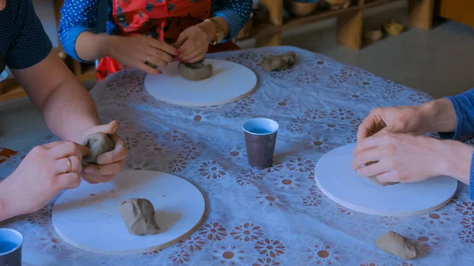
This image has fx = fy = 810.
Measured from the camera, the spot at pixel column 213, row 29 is 2.17 metres away.
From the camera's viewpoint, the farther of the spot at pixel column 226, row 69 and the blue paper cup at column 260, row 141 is the spot at pixel column 226, row 69.
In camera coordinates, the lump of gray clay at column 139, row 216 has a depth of 1.33 metres.
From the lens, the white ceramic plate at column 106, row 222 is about 1.38 metres away.
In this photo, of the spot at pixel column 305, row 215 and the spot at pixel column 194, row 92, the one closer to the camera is the spot at pixel column 305, row 215.
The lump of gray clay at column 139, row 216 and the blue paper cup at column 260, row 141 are 0.30 metres apart.
